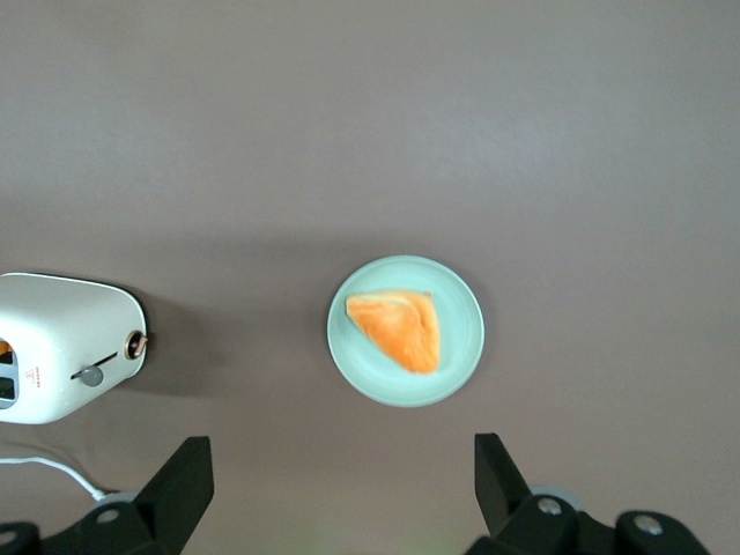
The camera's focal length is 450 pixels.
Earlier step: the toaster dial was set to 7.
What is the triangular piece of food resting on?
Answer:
It is resting on a round, light green plate.
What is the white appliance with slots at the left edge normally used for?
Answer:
It is normally used for toasting slices of bread.
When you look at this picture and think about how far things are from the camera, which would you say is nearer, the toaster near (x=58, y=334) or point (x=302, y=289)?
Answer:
The toaster near (x=58, y=334).
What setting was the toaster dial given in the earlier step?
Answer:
Setting 7
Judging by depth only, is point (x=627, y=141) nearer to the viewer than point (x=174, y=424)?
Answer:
Yes.
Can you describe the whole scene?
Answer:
A light green plate holding a golden, triangular piece of bread or pastry sits on a plain grey-brown surface. A white toaster is partly visible at the left edge, with a white cord below it. Two black gripper parts reach in from the bottom of the photo.
